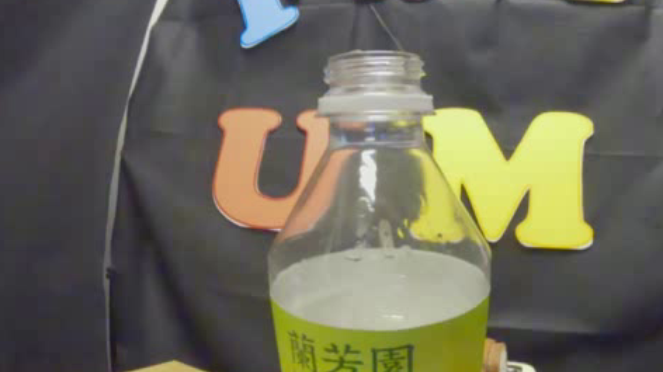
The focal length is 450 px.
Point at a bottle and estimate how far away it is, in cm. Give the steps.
Pixel: (378, 256)
Edge pixels: (273, 308), (486, 308)
Size in pixels = 486 - 273 = 213 px
Actual size ≈ 5.9 cm
Distance = focal length · actual size / size in pixels = 450 · 5.9 / 213 = 12.5 cm
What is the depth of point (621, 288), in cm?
69.8
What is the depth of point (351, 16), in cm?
93.4
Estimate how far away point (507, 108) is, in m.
0.819
